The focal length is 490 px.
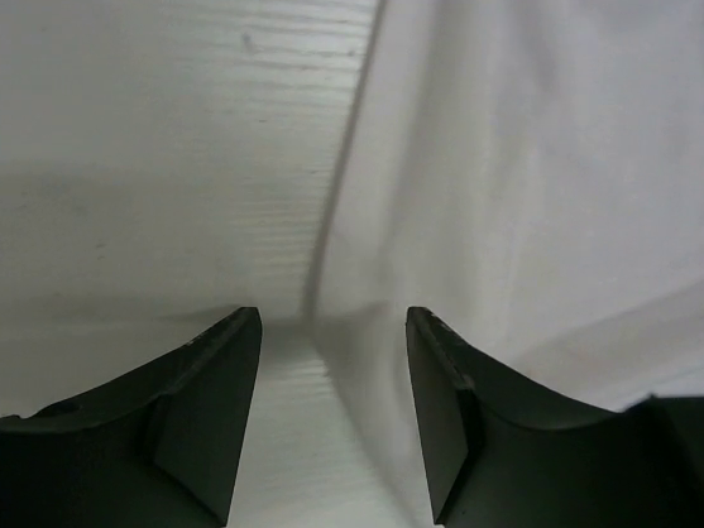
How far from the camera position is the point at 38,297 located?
13.4 cm

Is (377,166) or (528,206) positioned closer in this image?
(377,166)

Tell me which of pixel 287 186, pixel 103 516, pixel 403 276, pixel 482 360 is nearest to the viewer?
pixel 103 516

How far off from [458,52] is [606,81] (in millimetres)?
62

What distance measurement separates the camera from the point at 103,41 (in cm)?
12.4

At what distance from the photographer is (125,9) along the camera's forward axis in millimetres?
124

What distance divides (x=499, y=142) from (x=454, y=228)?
0.108 ft

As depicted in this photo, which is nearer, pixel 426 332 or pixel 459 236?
pixel 426 332

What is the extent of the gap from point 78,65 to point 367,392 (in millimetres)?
133

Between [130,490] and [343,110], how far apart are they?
0.383ft

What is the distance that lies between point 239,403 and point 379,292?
6.3 centimetres

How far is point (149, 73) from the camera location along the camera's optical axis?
0.423ft

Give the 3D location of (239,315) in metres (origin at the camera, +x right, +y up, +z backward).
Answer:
(-0.031, -0.014, -0.135)

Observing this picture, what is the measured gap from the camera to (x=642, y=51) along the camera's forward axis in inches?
7.05

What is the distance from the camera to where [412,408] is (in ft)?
0.604

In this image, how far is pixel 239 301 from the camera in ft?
0.500

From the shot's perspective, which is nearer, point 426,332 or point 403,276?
point 426,332

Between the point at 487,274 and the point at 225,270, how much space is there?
0.093 m

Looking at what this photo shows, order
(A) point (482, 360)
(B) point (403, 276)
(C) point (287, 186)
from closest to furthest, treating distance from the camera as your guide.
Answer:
(A) point (482, 360) → (C) point (287, 186) → (B) point (403, 276)

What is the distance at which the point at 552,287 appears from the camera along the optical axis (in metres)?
0.192

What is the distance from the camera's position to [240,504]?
0.558ft

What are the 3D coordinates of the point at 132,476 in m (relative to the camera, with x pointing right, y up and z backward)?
(-0.029, -0.028, -0.064)

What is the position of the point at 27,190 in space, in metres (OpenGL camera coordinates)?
(-0.085, 0.019, -0.126)
